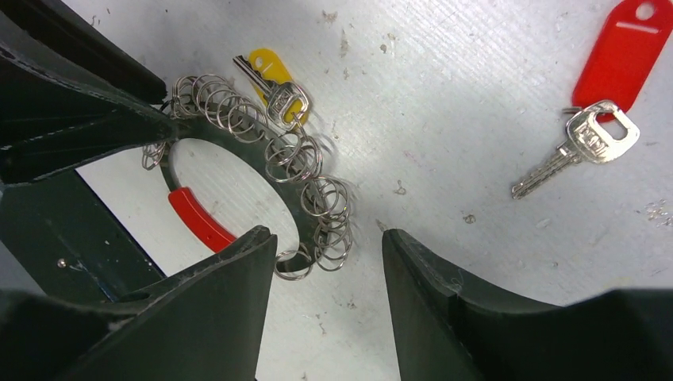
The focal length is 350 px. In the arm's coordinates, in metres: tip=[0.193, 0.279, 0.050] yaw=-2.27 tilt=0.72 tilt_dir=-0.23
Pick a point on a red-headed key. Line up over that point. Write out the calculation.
Red-headed key: at (639, 24)
Going straight down, the gripper lands at: (358, 204)
Offset right in the picture ≈ 0.111 m
Offset up in the picture ≈ 0.084 m
Picture right, in the arm's axes = (cos(yaw), sin(yaw)) = (cos(-2.27), sin(-2.27)) = (-0.644, -0.765)
Picture up, in the arm's axes = (-sin(yaw), cos(yaw)) = (0.765, -0.644)
Move = offset right · picture right + offset up · picture up = 0.111 · (-0.644, -0.765) + 0.084 · (0.765, -0.644) = (-0.007, -0.139) m
New position = tip + move = (0.193, 0.279) + (-0.007, -0.139) = (0.186, 0.140) m
Distance to move = √((-0.007)² + (-0.139)²) = 0.139 m
Lined up already (within 0.02 m)? 0.139 ≥ 0.02, so no
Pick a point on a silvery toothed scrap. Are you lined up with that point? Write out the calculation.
Silvery toothed scrap: at (590, 146)
Going straight down, the gripper lands at: (358, 204)
Offset right in the picture ≈ 0.102 m
Offset up in the picture ≈ 0.037 m
Picture right, in the arm's axes = (cos(yaw), sin(yaw)) = (cos(-2.27), sin(-2.27)) = (-0.644, -0.765)
Picture up, in the arm's axes = (-sin(yaw), cos(yaw)) = (0.765, -0.644)
Move = offset right · picture right + offset up · picture up = 0.102 · (-0.644, -0.765) + 0.037 · (0.765, -0.644) = (-0.037, -0.102) m
New position = tip + move = (0.193, 0.279) + (-0.037, -0.102) = (0.156, 0.177) m
Distance to move = √((-0.037)² + (-0.102)²) = 0.109 m
Lined up (within 0.02 m)? 0.109 ≥ 0.02, so no
